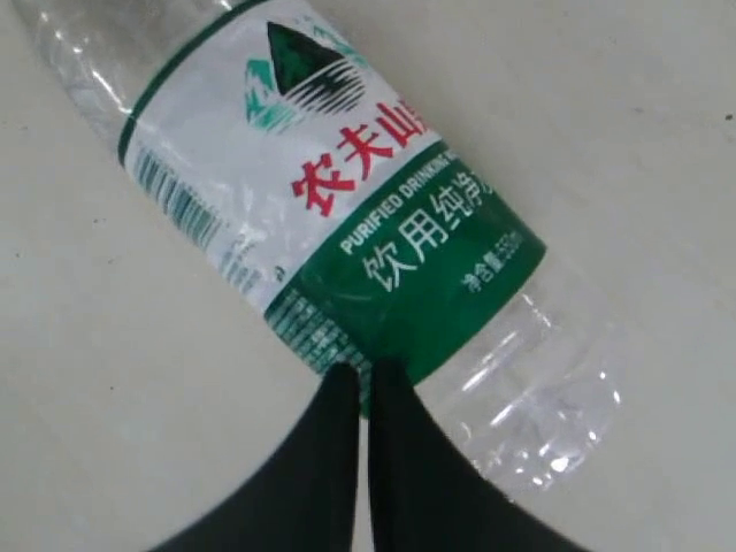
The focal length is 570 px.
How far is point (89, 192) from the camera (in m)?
0.21
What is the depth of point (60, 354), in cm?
23.2
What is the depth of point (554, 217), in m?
0.17
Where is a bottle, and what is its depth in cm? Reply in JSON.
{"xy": [524, 397], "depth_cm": 18.3}
